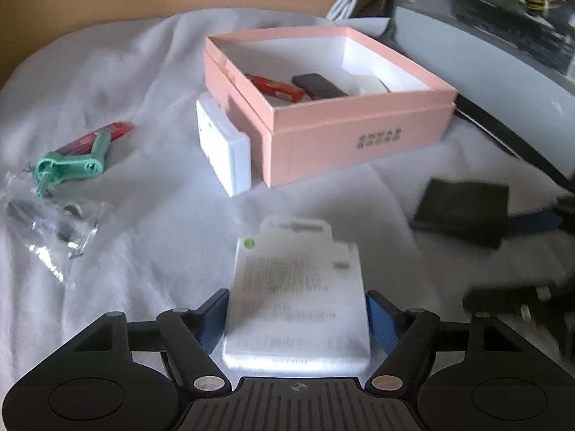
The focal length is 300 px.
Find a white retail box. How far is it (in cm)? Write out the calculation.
Position in the image: (296, 291)
Opposite edges: (230, 295), (365, 296)
Apparent size = sqrt((365 - 230)^2 + (296 - 295)^2) = 135 px
True size: about 6.0 cm
Distance from the camera = focal length * true size / apparent size = 300 * 6.0 / 135 = 13.3 cm
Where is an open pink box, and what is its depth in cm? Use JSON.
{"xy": [361, 138], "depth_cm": 22.6}
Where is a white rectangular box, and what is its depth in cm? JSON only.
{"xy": [224, 146], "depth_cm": 18.6}
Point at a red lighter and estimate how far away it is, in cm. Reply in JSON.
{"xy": [274, 86], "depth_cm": 30.9}
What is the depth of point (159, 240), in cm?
18.2
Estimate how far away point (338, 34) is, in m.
0.340
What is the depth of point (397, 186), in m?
0.231
